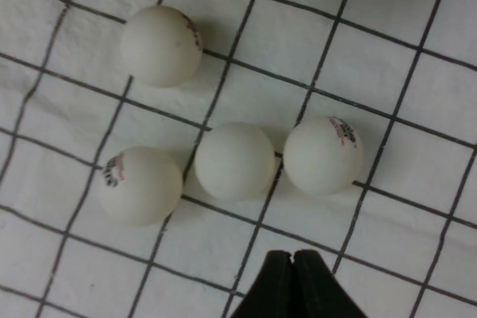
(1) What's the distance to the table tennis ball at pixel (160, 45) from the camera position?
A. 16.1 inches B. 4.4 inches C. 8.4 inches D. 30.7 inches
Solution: C
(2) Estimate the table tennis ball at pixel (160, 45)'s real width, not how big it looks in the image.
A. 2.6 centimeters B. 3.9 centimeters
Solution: B
